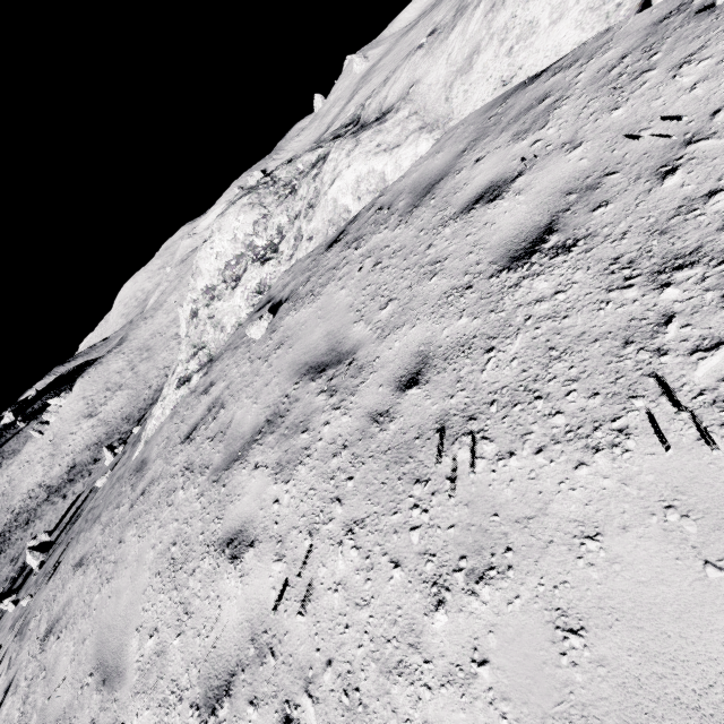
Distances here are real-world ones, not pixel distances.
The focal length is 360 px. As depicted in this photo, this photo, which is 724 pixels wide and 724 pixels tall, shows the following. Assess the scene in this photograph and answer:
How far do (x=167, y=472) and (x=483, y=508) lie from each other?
5.62m

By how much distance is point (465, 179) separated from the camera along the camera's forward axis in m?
4.00

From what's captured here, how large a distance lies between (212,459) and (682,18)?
6.41 meters

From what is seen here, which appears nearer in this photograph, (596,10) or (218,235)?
(596,10)

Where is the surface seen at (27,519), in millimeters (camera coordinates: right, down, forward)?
(-40054, 18909, 43375)

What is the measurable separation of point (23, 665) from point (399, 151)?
10.8 m

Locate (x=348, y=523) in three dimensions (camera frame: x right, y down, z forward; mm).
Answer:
(-94, 1167, 2621)

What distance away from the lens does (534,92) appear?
156 inches

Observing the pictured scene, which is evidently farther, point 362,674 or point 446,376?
point 446,376

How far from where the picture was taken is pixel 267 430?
13.7ft

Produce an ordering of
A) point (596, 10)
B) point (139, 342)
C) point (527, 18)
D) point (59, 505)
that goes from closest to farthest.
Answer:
point (596, 10) → point (527, 18) → point (59, 505) → point (139, 342)

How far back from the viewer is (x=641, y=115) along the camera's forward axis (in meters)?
2.67

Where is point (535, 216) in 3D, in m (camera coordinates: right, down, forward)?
(1.40, -1.17, 2.92)

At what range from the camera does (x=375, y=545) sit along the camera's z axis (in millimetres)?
2369

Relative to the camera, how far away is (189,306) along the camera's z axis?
10250 mm

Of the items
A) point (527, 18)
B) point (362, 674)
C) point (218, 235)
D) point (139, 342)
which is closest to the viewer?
point (362, 674)

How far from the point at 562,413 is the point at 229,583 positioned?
311cm

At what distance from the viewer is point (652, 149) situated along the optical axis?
8.07 ft

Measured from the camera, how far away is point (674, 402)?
165 cm

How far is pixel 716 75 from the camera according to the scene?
7.88 ft

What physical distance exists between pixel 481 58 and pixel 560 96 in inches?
88.5

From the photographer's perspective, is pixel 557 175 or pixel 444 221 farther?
pixel 444 221

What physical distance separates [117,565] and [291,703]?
4481mm
